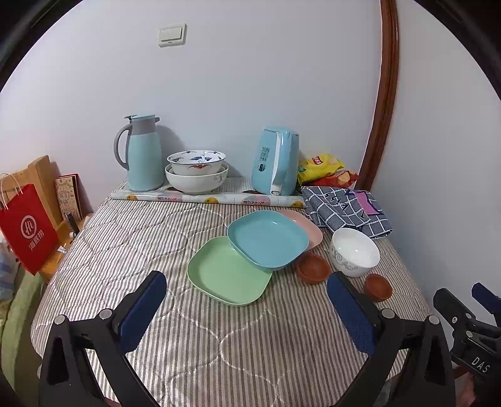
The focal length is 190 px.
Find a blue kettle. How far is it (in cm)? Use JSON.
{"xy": [277, 166], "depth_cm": 48.0}
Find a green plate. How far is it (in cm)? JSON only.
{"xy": [227, 272], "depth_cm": 34.7}
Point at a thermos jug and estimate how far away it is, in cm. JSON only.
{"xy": [142, 153], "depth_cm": 48.6}
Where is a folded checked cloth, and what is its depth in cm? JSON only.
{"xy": [348, 208], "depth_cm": 51.4}
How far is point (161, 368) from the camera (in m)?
0.190
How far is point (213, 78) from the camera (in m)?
0.493
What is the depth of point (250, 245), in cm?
36.9
